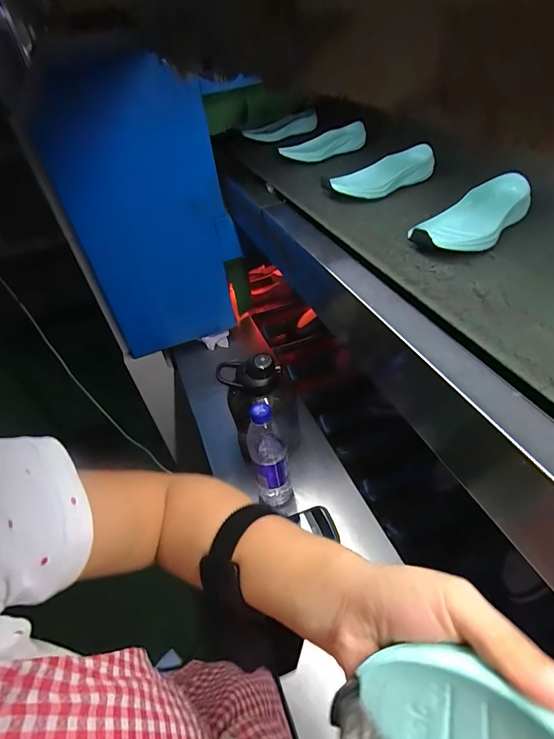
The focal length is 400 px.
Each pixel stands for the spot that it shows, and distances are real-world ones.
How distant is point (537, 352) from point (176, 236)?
0.952 m

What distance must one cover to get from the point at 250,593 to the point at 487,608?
138mm

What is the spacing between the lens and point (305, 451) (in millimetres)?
804

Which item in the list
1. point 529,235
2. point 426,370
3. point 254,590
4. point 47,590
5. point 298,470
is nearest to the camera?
point 47,590

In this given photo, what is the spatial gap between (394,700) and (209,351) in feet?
3.114

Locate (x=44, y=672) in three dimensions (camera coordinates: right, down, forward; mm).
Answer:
(-105, 138, 181)

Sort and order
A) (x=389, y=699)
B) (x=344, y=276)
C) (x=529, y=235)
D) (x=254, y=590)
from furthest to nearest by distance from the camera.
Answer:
1. (x=529, y=235)
2. (x=344, y=276)
3. (x=254, y=590)
4. (x=389, y=699)

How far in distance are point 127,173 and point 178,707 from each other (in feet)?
3.105

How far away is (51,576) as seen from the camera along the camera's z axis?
0.211 m

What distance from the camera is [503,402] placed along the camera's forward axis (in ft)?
1.021

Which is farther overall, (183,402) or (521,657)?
(183,402)

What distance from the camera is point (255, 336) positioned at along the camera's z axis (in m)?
1.192

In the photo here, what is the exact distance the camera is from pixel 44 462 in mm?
229

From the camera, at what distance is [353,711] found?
0.188 m

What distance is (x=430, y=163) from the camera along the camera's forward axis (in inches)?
26.18

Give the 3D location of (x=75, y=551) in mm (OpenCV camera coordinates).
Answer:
(-112, 101, 222)

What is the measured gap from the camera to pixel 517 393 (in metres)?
0.317

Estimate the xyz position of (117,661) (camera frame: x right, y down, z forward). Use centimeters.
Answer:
(-9.3, 17.0, 23.2)

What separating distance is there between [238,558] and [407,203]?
571mm

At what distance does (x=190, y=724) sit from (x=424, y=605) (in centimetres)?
18.4

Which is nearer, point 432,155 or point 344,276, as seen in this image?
point 344,276

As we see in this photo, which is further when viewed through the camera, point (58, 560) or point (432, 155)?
point (432, 155)

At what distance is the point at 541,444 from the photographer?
0.924 feet
